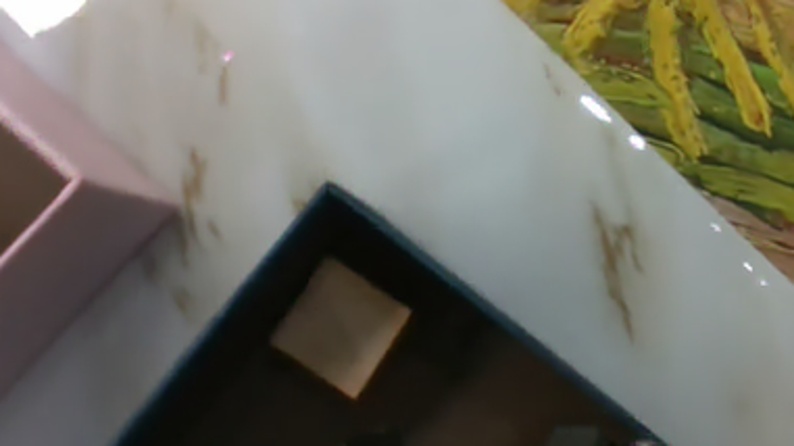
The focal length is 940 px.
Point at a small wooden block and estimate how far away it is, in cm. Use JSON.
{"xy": [340, 328], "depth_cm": 28.9}
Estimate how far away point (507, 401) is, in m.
0.298
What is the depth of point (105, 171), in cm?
26.5
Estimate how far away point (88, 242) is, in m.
0.267
